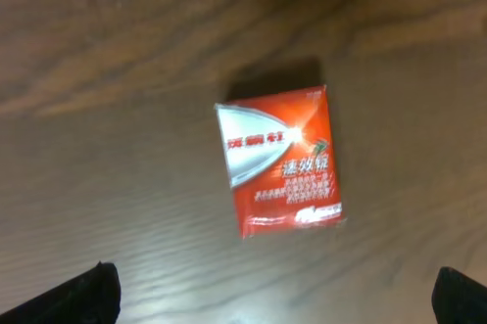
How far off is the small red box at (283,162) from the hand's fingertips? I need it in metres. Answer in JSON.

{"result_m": 0.110}

